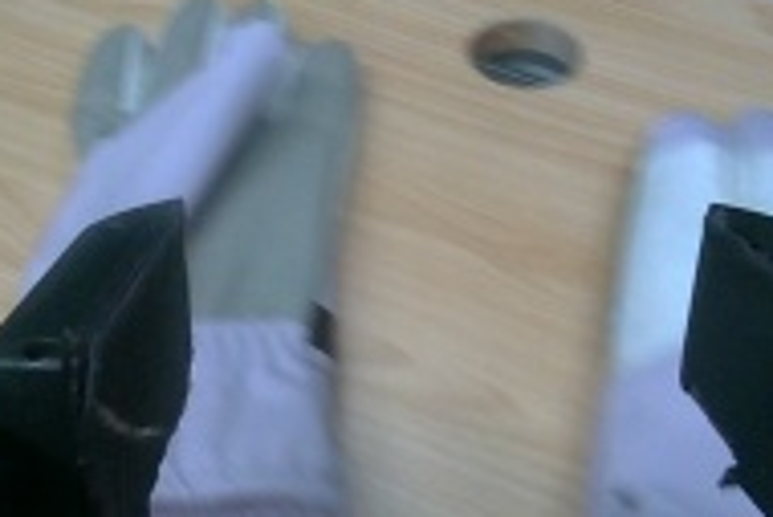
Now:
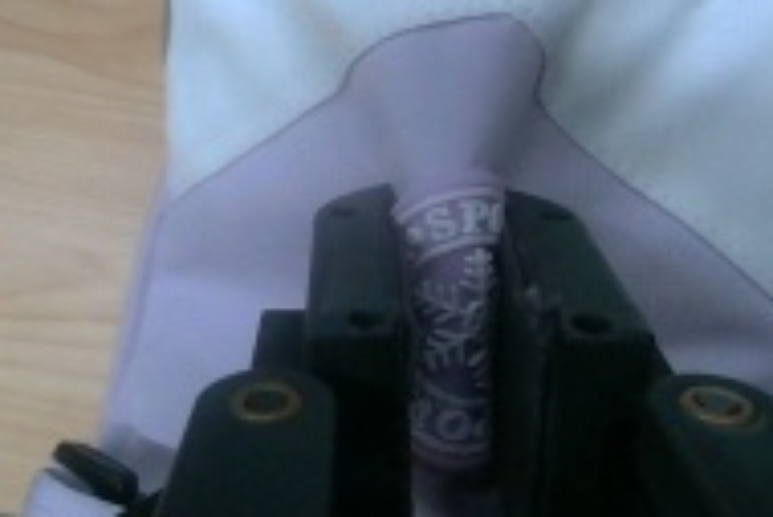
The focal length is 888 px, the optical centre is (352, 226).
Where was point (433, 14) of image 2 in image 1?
out of view
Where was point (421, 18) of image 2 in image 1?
out of view
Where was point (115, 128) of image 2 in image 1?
[518, 311]
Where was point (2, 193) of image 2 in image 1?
[435, 333]
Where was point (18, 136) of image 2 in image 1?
[447, 298]
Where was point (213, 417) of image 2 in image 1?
on the gripper
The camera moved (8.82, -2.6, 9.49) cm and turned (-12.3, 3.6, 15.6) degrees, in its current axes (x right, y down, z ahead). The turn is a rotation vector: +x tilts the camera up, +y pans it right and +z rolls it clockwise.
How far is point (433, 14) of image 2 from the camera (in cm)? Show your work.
In image 1: out of view, so can't triangulate
Depth by eye ≈ 9.9 cm
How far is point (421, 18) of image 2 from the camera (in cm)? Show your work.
In image 1: out of view, so can't triangulate
Depth by eye ≈ 9.9 cm
